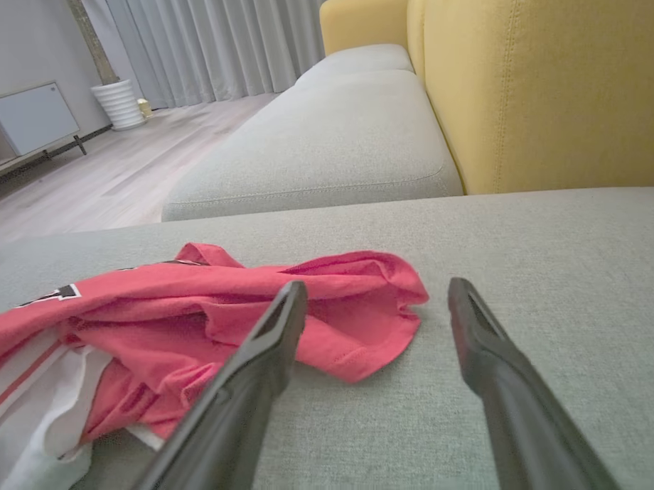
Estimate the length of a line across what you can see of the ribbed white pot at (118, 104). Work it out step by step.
Actual size: about 28.6 cm
Edge pixels: (104, 110), (137, 98)
Apparent size = sqrt((137 - 104)^2 + (110 - 98)^2) = 35 px
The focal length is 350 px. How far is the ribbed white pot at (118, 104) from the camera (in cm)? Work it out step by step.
Depth = focal length * actual size / apparent size = 350 * 28.6 / 35 = 286.0 cm
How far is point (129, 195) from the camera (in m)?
1.648
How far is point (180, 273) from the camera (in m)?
0.216
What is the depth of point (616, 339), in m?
0.223
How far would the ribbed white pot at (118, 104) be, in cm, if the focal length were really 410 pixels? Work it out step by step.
Depth = focal length * actual size / apparent size = 410 * 28.6 / 35 = 335.0 cm
